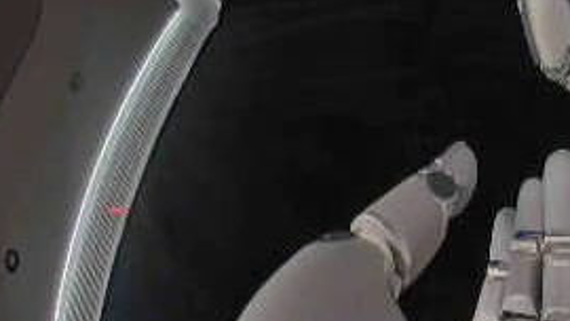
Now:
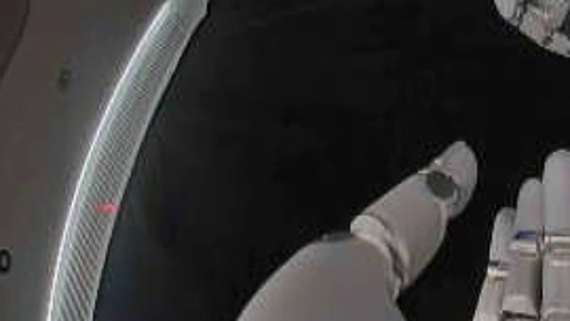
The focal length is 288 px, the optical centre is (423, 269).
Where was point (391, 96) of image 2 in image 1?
[402, 114]
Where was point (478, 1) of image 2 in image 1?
[488, 23]
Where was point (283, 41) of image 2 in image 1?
[295, 53]
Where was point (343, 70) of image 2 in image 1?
[354, 86]
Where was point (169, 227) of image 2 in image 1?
[178, 234]
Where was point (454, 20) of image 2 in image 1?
[465, 39]
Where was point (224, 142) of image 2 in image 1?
[234, 152]
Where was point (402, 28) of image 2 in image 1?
[413, 46]
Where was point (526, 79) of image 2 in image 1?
[535, 101]
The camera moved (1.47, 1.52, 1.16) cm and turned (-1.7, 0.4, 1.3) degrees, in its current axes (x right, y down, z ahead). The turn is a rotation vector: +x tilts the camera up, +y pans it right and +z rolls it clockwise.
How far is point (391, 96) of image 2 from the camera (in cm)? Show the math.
In image 1: (402, 114)
Lens distortion: too large to triangulate
Depth by eye ≈ 75.9 cm
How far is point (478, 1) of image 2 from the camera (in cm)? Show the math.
In image 1: (488, 23)
Lens distortion: too large to triangulate
Depth by eye ≈ 80.4 cm
